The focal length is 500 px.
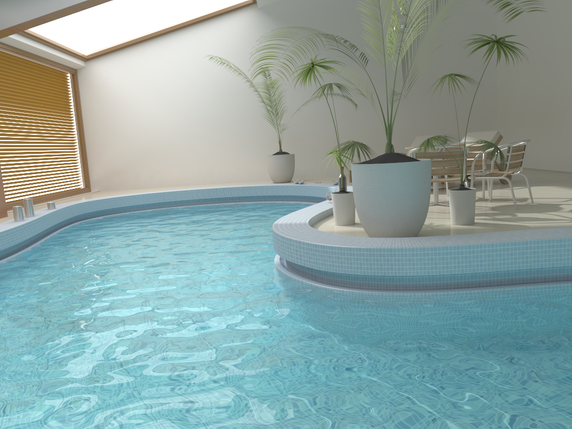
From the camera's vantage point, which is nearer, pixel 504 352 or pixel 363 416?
pixel 363 416

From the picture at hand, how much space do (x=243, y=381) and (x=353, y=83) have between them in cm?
1074

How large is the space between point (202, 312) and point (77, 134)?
34.2 ft

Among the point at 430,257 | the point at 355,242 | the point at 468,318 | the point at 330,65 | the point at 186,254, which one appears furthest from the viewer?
the point at 330,65

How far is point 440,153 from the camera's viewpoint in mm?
5149

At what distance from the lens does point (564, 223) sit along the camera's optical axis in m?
4.36

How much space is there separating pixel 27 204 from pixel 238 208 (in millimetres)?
3624

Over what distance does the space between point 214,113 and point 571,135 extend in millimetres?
7741

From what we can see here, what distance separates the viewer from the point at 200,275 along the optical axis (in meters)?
4.39

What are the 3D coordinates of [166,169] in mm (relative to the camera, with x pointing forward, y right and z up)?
(12456, -2992, 1117)

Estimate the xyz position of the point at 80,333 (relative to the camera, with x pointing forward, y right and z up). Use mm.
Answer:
(3128, -1295, -750)

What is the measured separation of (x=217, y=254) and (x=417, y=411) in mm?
3507

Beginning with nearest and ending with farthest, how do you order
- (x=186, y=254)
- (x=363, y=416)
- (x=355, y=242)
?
1. (x=363, y=416)
2. (x=355, y=242)
3. (x=186, y=254)

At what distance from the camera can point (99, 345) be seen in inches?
115

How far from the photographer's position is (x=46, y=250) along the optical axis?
20.2 feet

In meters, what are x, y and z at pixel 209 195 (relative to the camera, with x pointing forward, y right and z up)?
(10.12, -1.55, 0.39)

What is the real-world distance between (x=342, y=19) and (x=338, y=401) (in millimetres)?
11314

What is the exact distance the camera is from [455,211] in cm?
461

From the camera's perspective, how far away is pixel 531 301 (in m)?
3.18

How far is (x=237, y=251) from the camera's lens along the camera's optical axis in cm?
532

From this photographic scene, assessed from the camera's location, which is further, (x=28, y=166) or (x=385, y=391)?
(x=28, y=166)

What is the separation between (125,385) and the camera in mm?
2377
